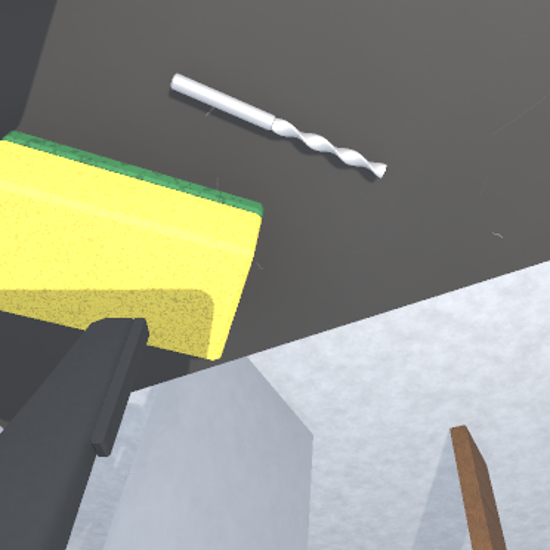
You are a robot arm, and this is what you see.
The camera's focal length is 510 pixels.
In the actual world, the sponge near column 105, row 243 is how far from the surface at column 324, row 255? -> 0.08 meters
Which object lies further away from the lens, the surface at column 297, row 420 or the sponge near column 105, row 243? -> the surface at column 297, row 420
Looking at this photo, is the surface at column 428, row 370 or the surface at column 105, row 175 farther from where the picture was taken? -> the surface at column 428, row 370
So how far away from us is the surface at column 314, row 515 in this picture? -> 2.27 meters
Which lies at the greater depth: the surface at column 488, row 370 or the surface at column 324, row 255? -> the surface at column 488, row 370
